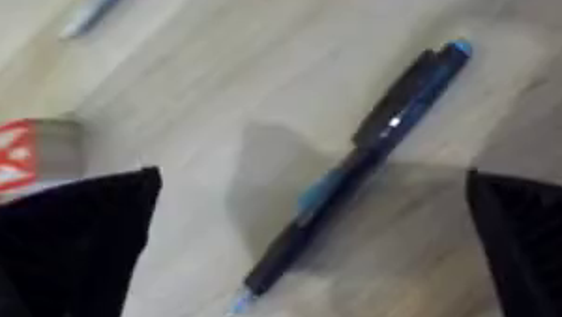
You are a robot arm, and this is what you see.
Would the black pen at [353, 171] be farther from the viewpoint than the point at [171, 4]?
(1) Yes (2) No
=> 2
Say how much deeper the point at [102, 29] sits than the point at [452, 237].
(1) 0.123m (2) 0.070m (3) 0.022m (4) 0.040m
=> 2
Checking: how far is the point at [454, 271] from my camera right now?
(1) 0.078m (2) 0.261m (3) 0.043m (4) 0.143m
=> 2
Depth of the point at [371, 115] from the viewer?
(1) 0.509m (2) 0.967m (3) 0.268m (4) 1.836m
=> 3
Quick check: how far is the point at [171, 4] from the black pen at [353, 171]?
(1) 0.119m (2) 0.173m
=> 1
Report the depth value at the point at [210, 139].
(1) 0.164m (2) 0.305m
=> 2
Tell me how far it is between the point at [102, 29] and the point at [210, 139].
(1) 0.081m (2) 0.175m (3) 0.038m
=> 1
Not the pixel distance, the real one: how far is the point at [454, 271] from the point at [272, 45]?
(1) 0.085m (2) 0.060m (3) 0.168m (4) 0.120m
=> 4
